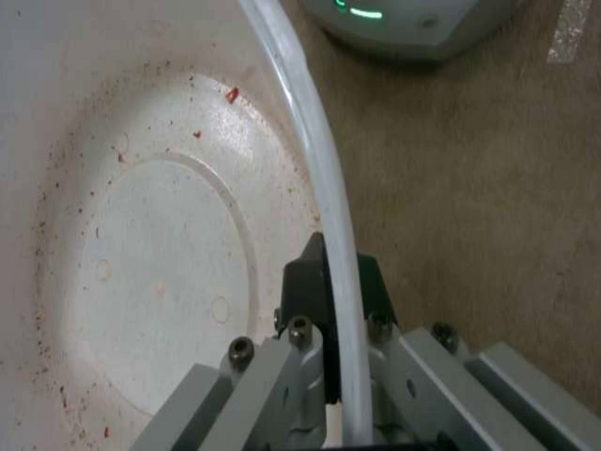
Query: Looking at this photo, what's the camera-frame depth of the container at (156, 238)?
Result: About 19.9 cm
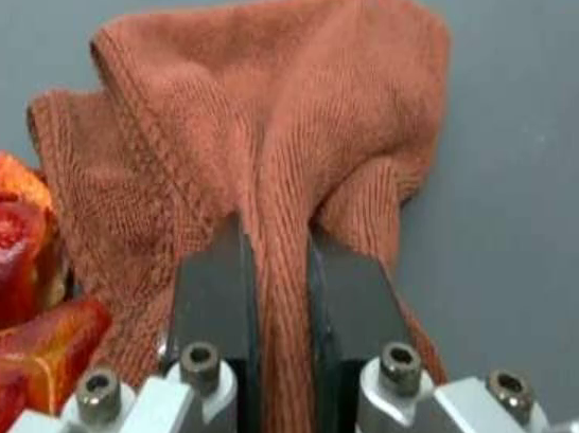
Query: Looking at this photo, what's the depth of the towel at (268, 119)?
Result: About 15.0 cm
